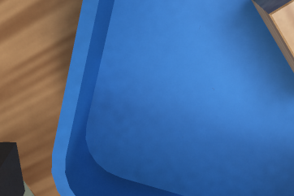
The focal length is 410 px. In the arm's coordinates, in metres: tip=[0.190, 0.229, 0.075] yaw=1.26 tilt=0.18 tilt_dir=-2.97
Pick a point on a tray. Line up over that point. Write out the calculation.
Tray: pixel (218, 87)
Going straight down, the gripper lands at: (201, 123)
Gap right in the picture ≈ 0.005 m
Gap up in the picture ≈ 0.011 m
Picture right, in the arm's axes = (cos(yaw), sin(yaw)) = (cos(1.26), sin(1.26)) = (0.306, 0.952)
Picture up, in the arm's axes = (-sin(yaw), cos(yaw)) = (-0.952, 0.306)
Move = gap right · picture right + gap up · picture up = 0.005 · (0.306, 0.952) + 0.011 · (-0.952, 0.306) = (-0.009, 0.008) m
New position = tip + move = (0.190, 0.229) + (-0.009, 0.008) = (0.181, 0.237) m
Distance to move = √((-0.009)² + 0.008²) = 0.012 m
Lined up before moving (within 0.02 m)? 0.012 < 0.02, so yes
